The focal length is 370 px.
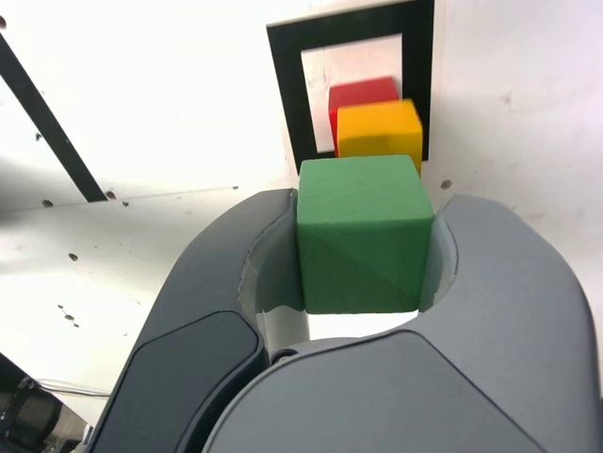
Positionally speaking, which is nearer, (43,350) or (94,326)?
(94,326)

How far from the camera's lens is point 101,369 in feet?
1.707

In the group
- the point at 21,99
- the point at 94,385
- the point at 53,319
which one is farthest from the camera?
the point at 94,385

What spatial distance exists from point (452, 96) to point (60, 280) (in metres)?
0.417

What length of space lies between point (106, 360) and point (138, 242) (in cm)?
25.5

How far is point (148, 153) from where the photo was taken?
0.930ft

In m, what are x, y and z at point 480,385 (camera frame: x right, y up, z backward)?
(0.027, -0.023, -0.054)

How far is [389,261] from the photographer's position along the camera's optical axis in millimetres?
106

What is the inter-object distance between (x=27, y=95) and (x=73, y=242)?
0.477 ft

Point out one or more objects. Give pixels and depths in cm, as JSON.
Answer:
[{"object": "red cube", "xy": [363, 94], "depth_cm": 22.1}]

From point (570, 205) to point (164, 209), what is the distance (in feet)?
1.078

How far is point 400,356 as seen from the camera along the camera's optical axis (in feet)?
0.192

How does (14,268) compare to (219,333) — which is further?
(14,268)

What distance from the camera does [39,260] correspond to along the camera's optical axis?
0.378 meters

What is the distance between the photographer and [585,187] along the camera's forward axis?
271 mm

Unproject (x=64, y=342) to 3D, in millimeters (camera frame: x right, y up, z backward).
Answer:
(-308, -151, -479)

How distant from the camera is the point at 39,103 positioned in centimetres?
26.4

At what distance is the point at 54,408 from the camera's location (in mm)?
1292
